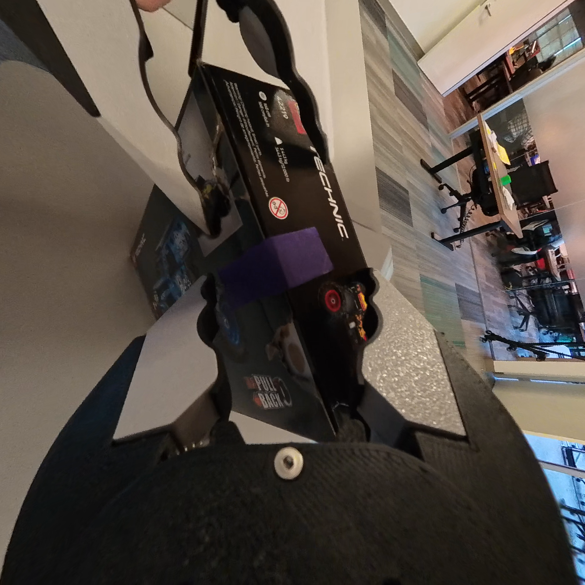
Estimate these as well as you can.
**Which is closer to the camera if you compare the spot at [289, 72] and the spot at [356, 4]?**
Pretty sure it's the spot at [289, 72].

**From the spot at [421, 270], how far is the spot at [150, 121]?**
Estimated: 280.0 centimetres.

**Depth of the spot at [421, 270] from the viewer?**
252.4 centimetres or so.

**Tell me how far into the scene the spot at [150, 121] sits, measured from the camera.**
Close to 9.5 centimetres.

**Which is the more distant of the spot at [551, 440] and the spot at [302, 551]?**
It's the spot at [551, 440].

